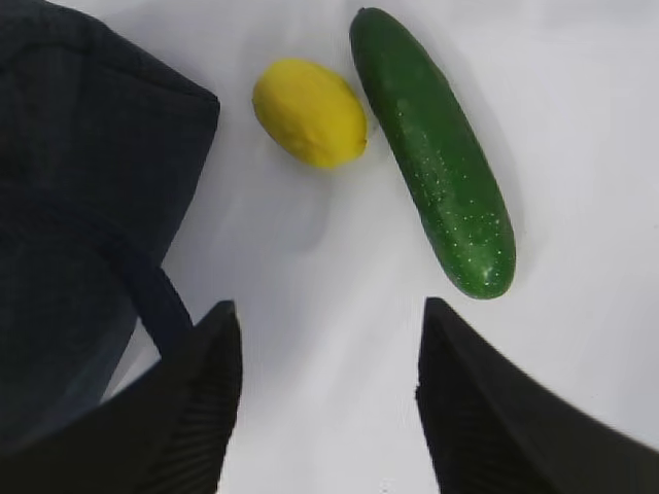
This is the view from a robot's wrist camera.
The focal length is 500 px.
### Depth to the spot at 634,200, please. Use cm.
The camera is 30.8 cm from the spot at 634,200.

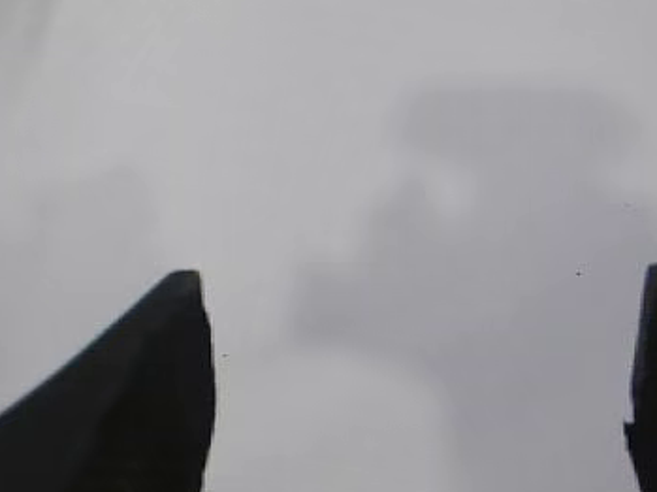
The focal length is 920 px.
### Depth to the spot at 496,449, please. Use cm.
The camera is 34.6 cm from the spot at 496,449.

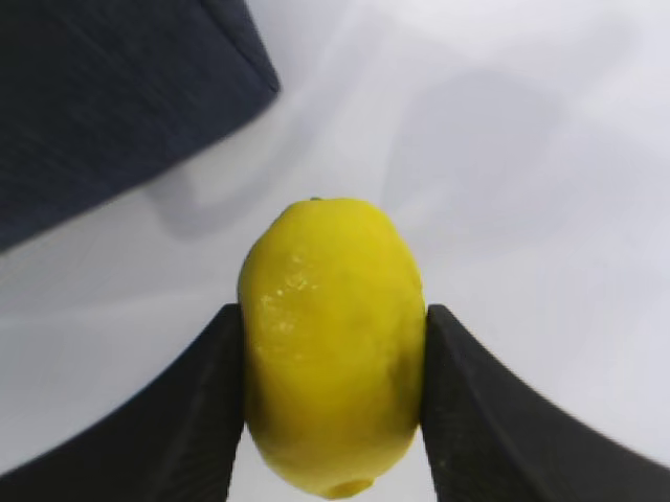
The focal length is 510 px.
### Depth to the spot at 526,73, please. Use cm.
The camera is 21.6 cm from the spot at 526,73.

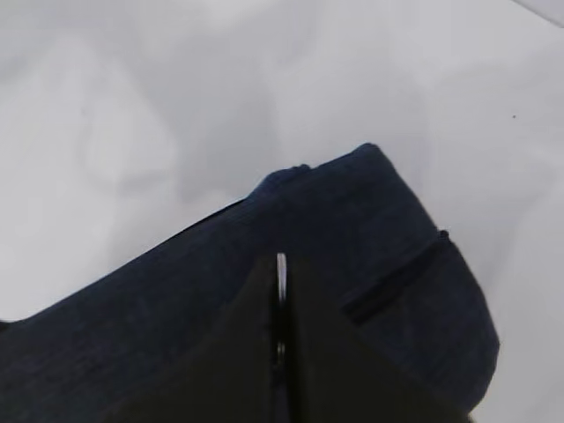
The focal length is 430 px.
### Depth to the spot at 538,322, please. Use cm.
The camera is 30.9 cm from the spot at 538,322.

